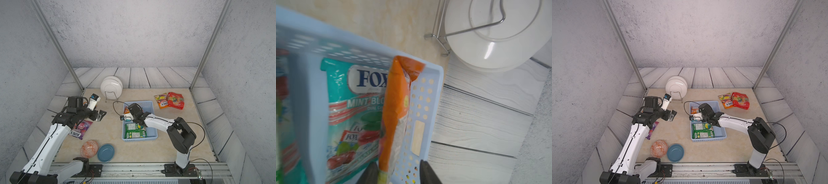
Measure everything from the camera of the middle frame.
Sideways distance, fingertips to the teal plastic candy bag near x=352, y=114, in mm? Left: 59 millimetres.
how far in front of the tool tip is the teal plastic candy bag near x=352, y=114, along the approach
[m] Roughly 0.052 metres.
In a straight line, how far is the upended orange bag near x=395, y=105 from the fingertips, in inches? Roughly 2.0 inches.
